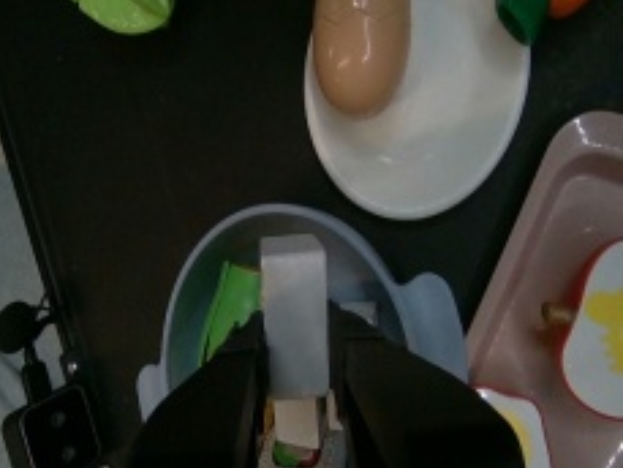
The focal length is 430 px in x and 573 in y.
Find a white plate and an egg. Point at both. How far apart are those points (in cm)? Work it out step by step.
White plate: pixel (458, 104), depth ≈ 19.3 cm
Egg: pixel (360, 42), depth ≈ 17.3 cm
Gap across the image ≈ 5.0 cm
Depth gap = 19.3 − 17.3 = 2.0 cm
Straight-line distance = √(gap across the image² + depth gap²) = √(5.0² + 2.0²) = 5.4 cm
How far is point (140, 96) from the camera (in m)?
0.258
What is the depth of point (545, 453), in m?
0.182
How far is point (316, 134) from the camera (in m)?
0.213
